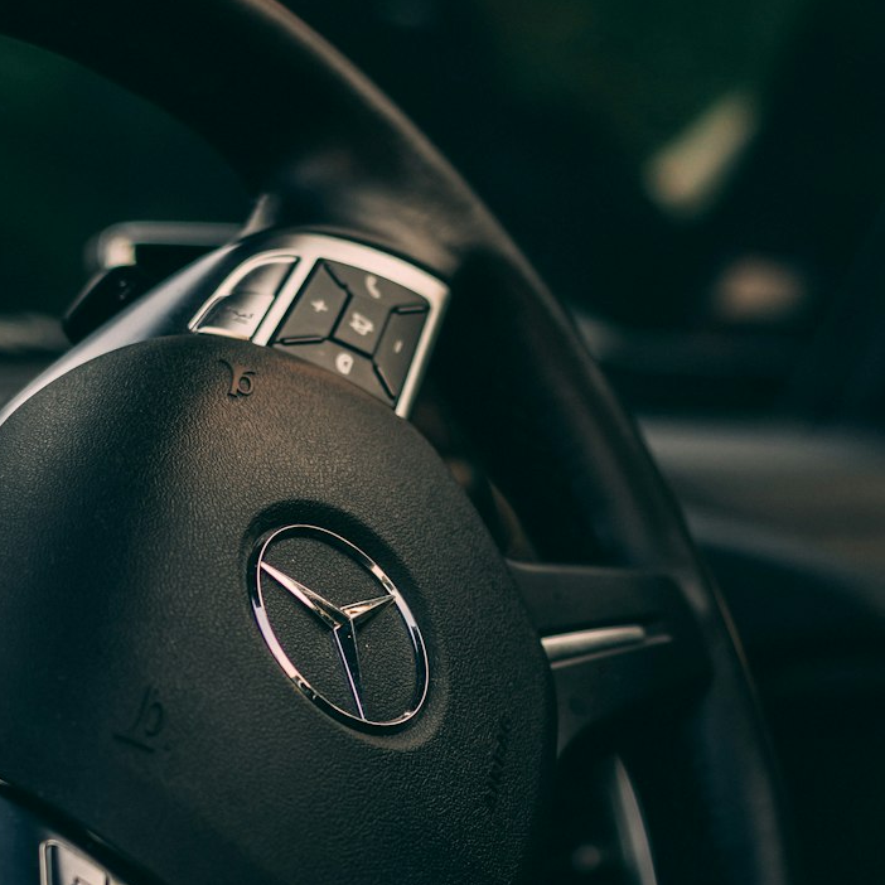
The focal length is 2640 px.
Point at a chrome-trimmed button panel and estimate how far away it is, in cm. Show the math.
Position in the image: (348, 300)
Edges: (219, 283), (434, 335)
Apparent size = √((434 − 219)² + (335 − 283)²) = 221 px
True size ≈ 5.7 cm
Depth = focal length × true size ÷ apparent size = 2640 × 5.7 ÷ 221 = 68.1 cm
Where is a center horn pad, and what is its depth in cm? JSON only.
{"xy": [252, 668], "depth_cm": 58.6}
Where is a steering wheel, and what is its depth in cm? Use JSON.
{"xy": [193, 676], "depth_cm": 57.8}
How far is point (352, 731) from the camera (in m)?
0.591
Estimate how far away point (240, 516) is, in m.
0.604
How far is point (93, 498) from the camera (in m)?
0.594
